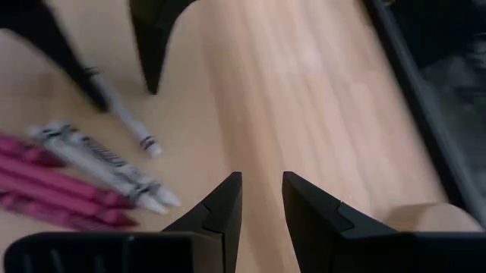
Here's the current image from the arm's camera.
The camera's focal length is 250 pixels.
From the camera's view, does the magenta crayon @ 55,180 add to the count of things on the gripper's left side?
yes
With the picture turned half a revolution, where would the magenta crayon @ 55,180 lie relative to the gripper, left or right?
right
